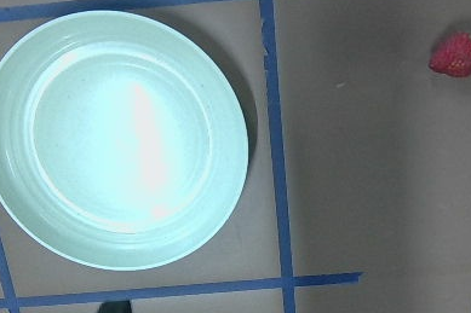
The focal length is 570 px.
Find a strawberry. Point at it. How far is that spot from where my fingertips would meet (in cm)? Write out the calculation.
Where the fingertips would meet: at (302, 312), depth ≈ 15.9 cm
Strawberry: at (458, 57), depth ≈ 38.8 cm
Forward = object depth − fingertip depth = 38.8 − 15.9 = 22.9 cm
Right of the fingertips ≈ 12.3 cm
Down from the fingertips ≈ -12.0 cm
Straight-line distance = √(forward² + right² + down²) = √(22.9² + 12.3² + (-12.0)²) = 28.6 cm
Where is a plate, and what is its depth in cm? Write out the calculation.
Position in the image: (115, 144)
Opposite edges: (113, 11), (113, 268)
Size in the image = 268 − 11 = 257 px
Actual size ≈ 19.8 cm
Distance from the camera = focal length × actual size ÷ size in the image = 570 × 19.8 ÷ 257 = 43.9 cm
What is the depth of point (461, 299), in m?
0.485
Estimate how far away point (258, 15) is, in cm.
40.8
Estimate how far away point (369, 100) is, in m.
0.428
